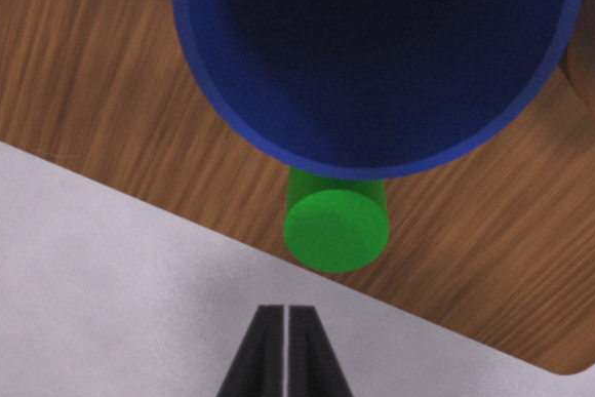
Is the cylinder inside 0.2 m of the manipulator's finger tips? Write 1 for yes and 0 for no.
1

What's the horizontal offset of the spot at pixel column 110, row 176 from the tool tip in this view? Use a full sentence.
Measured left/right from the fingertips, the spot at pixel column 110, row 176 sits 0.076 m to the left.

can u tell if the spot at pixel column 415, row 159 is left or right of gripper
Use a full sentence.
Horizontally, the spot at pixel column 415, row 159 is offset from the gripper to the right.

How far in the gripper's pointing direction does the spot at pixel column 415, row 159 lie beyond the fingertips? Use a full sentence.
The gripper's remaining advance to be level with the spot at pixel column 415, row 159 is 0.047 m.

